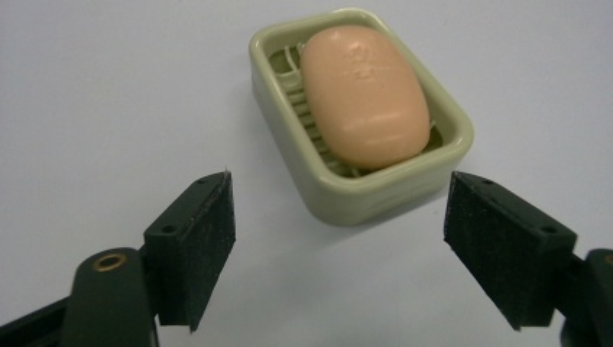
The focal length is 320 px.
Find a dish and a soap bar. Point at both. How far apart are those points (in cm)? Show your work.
Dish: pixel (376, 195), depth ≈ 14.1 cm
Soap bar: pixel (366, 99), depth ≈ 14.6 cm
Offset in the image plane ≈ 4.5 cm
Depth offset = 14.6 - 14.1 = 0.5 cm
Straight-line distance = √(offset in the image plane² + depth offset²) = √(4.5² + 0.5²) = 4.5 cm
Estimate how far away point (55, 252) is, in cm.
14.8
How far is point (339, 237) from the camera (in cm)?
15.3
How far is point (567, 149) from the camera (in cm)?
18.2
